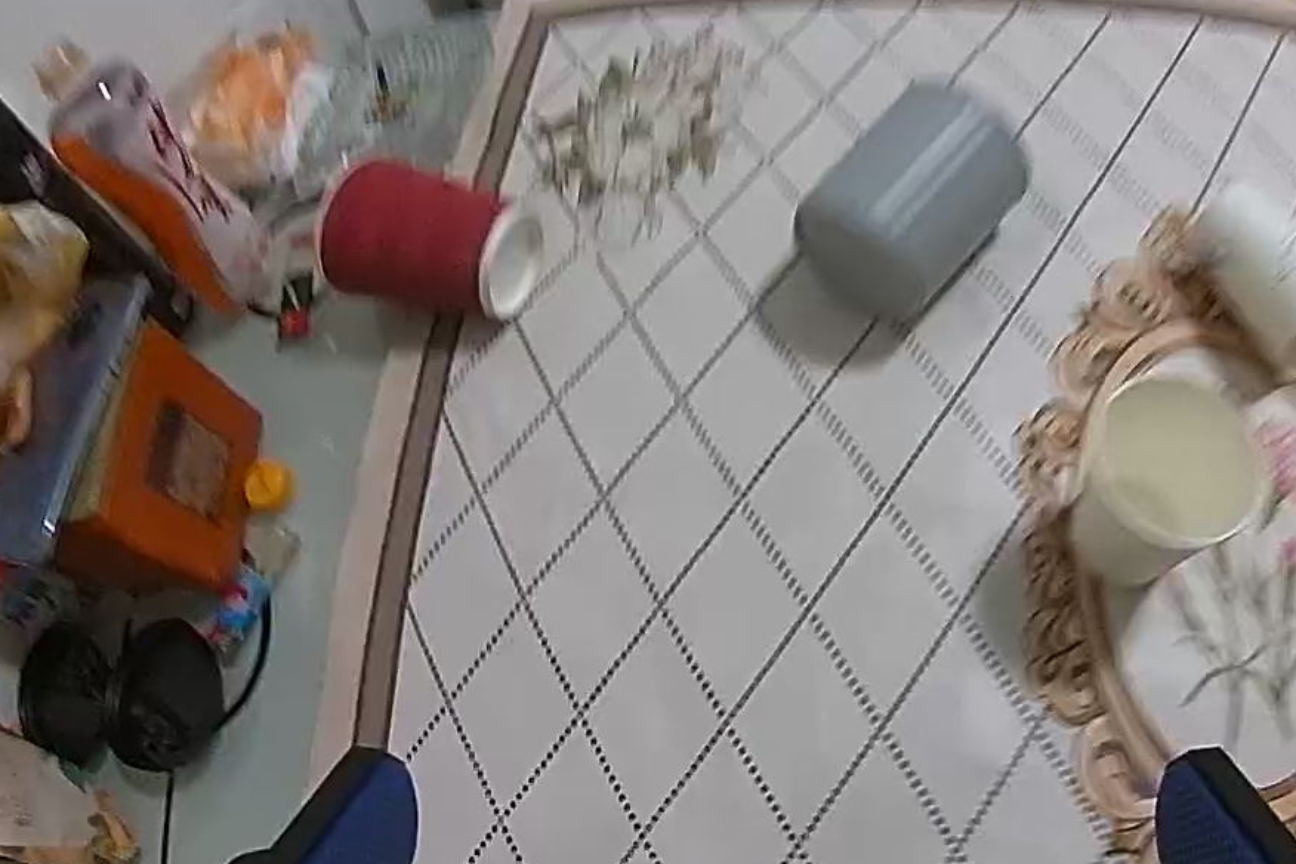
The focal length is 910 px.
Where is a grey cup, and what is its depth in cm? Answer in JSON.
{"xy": [912, 204], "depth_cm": 40.6}
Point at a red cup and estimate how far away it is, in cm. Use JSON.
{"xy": [428, 237], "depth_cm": 43.7}
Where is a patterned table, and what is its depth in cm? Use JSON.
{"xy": [716, 641], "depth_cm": 40.8}
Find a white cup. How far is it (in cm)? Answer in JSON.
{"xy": [1286, 278], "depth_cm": 38.8}
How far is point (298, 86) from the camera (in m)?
0.558
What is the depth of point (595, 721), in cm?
39.8
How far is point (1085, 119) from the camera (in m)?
0.510
